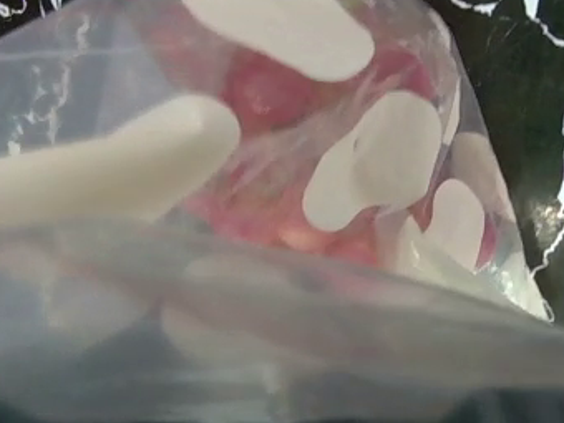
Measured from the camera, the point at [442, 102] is 18.0 cm away.
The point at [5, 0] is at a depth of 24.1 cm.
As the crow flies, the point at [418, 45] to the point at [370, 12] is 1.6 cm.
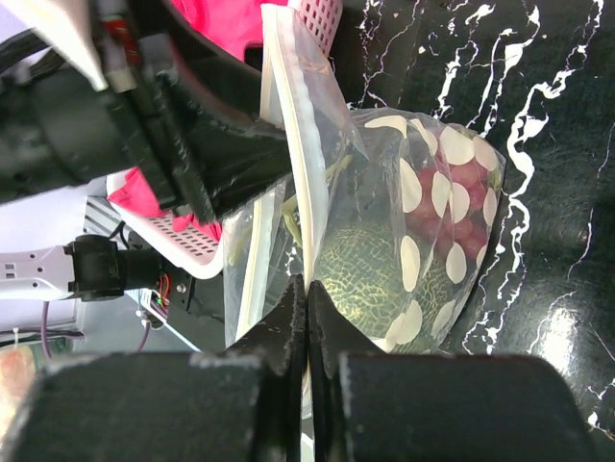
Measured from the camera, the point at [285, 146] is 20.9 cm away.
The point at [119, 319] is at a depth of 70.6 cm.
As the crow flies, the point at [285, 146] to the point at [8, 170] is 13.1 cm.
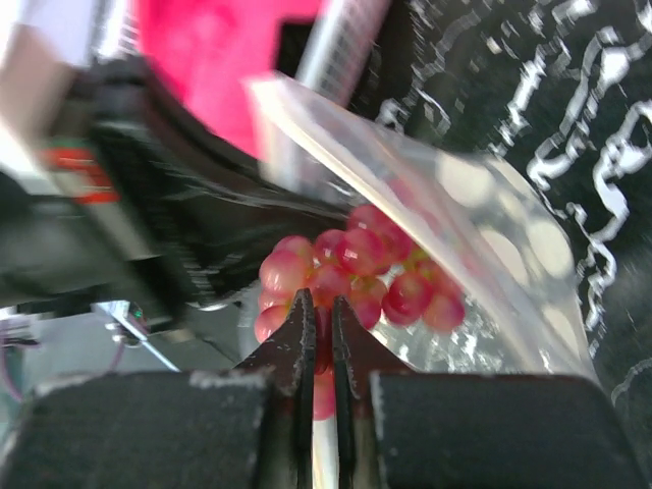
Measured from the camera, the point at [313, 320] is 11.4 cm away.
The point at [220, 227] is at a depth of 16.9 cm.
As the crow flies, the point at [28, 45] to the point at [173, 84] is 28.8 cm.
